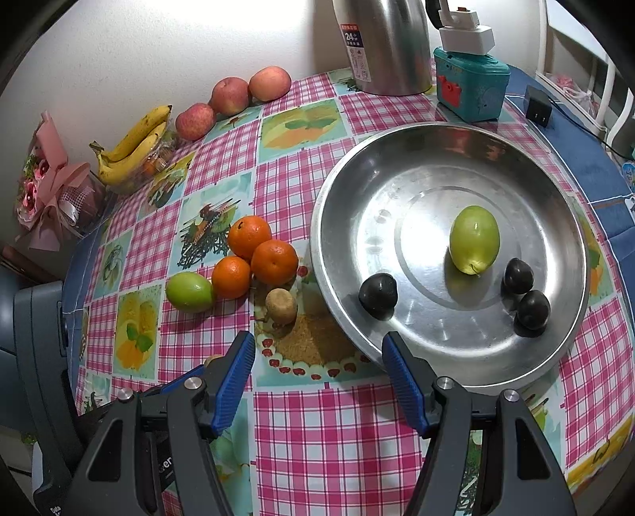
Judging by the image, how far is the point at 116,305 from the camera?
0.274 metres

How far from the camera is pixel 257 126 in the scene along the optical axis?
31.7 centimetres

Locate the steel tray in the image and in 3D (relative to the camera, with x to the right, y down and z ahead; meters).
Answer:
[341, 222], at (0.020, -0.041, 0.192)

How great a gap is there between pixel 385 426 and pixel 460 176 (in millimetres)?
224

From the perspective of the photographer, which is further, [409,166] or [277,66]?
[277,66]

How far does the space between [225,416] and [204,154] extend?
38.8cm

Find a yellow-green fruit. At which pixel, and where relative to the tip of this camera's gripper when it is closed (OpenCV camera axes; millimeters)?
(474,239), offset (103, -59, 6)

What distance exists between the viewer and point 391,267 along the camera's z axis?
18.2 cm

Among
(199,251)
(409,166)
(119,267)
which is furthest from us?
(119,267)

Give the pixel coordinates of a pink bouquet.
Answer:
(52, 186)

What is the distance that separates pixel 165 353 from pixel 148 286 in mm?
100

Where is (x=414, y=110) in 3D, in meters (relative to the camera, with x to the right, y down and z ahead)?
(0.127, -0.210, 0.245)

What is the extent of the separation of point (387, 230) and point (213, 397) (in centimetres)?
17.4

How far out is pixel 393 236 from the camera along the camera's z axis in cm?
19.1

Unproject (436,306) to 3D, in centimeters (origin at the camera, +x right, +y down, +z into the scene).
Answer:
(8.7, 2.4, 16.1)

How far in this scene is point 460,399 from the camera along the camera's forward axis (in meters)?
0.060

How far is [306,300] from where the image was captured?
194mm

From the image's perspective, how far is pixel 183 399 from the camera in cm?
6.5

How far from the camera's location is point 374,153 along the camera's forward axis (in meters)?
0.200

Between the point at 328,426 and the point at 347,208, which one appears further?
the point at 347,208
